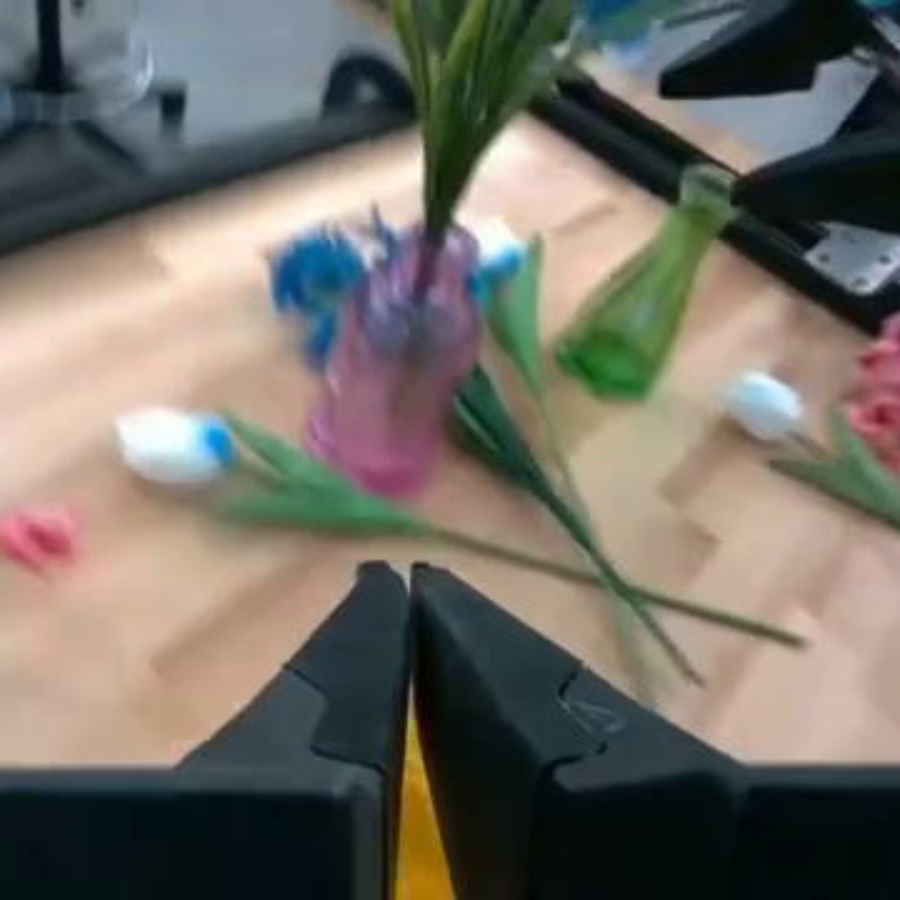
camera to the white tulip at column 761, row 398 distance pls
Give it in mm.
It's roughly 465 mm from the lens.

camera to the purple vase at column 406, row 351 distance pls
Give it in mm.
It's roughly 331 mm from the lens.

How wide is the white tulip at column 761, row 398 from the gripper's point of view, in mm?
Roughly 46 mm.

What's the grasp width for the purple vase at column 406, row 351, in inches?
2.2 in wide.

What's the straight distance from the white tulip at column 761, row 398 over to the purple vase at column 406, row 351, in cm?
It comes to 25.4 cm.

